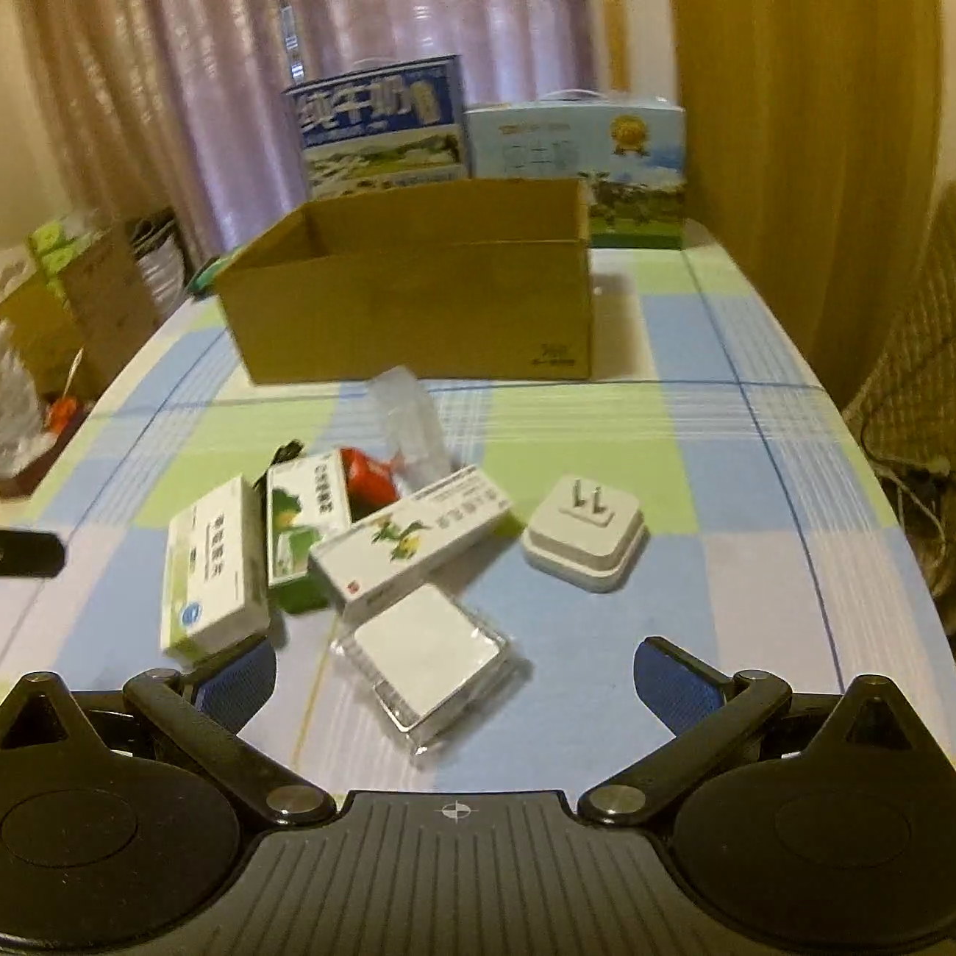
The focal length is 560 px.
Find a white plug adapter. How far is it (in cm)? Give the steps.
Location: (585, 535)
Opposite edges: (536, 509), (636, 554)
Span in the image = sqrt((636 - 536)^2 + (554 - 509)^2) = 110 px
True span ≈ 6.5 cm
Depth = focal length * true span / span in the image = 560 * 6.5 / 110 = 33.1 cm
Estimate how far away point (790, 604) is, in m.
0.285
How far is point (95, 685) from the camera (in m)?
0.303
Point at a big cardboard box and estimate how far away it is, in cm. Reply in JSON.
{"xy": [471, 276], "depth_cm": 40.4}
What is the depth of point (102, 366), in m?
1.131
